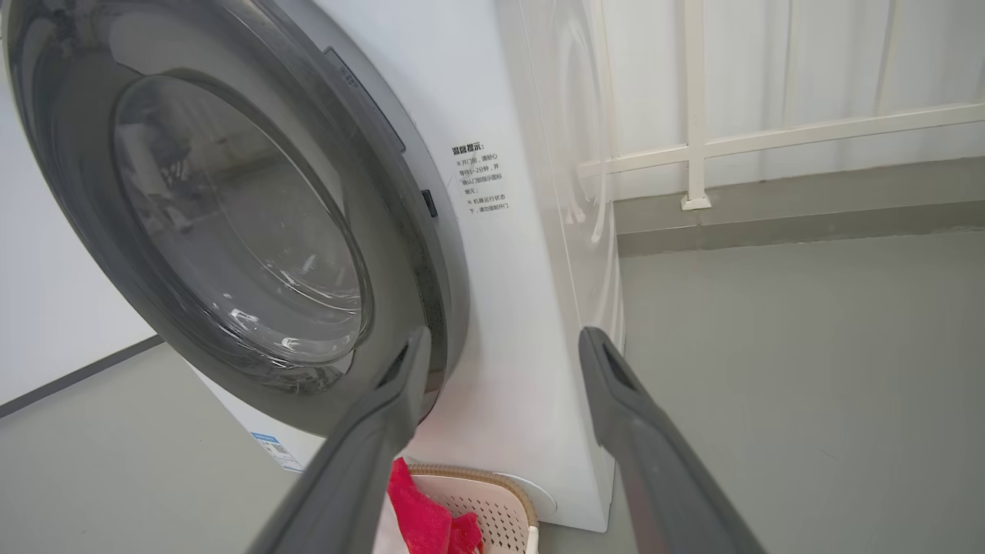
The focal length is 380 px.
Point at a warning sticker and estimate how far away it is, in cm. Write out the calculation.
Location: (480, 174)
Opposite edges: (474, 142), (489, 214)
Apparent size = √((489 - 474)² + (214 - 142)²) = 74 px
Physical size ≈ 4.7 cm
Distance from the camera = focal length × physical size / apparent size = 380 × 4.7 / 74 = 24.1 cm
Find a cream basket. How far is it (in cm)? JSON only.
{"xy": [477, 491], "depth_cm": 43.3}
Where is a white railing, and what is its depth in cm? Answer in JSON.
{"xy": [774, 137], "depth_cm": 86.0}
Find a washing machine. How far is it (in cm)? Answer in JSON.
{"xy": [323, 158], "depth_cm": 23.8}
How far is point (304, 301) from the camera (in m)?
0.453
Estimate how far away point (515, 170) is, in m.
0.237
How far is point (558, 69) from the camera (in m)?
0.310
